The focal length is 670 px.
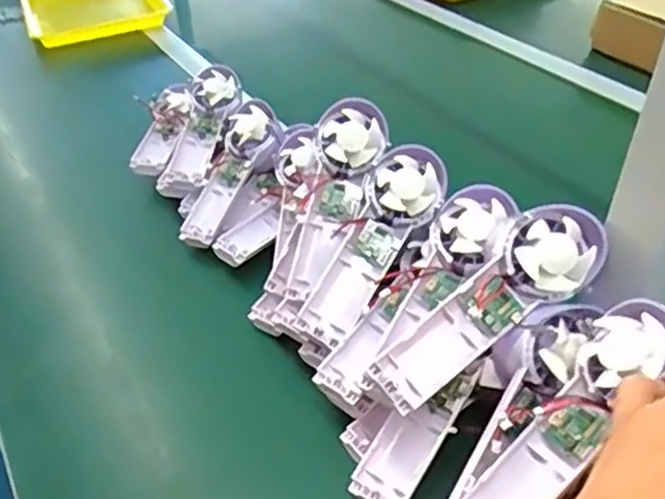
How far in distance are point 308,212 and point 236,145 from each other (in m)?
0.192

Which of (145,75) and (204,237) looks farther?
(145,75)

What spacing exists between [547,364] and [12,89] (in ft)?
3.337

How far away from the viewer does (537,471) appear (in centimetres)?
42.3

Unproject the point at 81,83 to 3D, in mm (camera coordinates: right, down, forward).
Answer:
(-433, -286, 1123)

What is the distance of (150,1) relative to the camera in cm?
143.9

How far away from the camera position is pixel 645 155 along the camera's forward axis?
1.349 ft

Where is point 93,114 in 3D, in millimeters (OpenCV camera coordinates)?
(-417, -235, 1139)

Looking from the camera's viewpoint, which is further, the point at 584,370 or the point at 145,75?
the point at 145,75

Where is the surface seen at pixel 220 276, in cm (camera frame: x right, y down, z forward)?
(-11.8, 2.8, 69.8)

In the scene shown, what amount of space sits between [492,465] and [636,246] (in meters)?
0.161

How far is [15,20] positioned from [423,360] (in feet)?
3.505

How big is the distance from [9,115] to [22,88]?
0.178 feet

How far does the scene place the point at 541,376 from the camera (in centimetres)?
46.3

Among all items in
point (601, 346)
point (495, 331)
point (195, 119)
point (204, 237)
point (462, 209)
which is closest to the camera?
point (601, 346)

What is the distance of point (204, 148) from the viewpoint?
74.0 cm

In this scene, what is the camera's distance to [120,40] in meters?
1.090

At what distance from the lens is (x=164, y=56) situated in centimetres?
109.5

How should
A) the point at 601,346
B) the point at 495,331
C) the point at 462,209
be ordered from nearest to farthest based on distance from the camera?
the point at 601,346 < the point at 495,331 < the point at 462,209

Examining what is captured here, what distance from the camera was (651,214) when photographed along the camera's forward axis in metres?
0.421

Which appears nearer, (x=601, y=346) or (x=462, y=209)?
(x=601, y=346)

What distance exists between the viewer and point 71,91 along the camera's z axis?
1.124 m
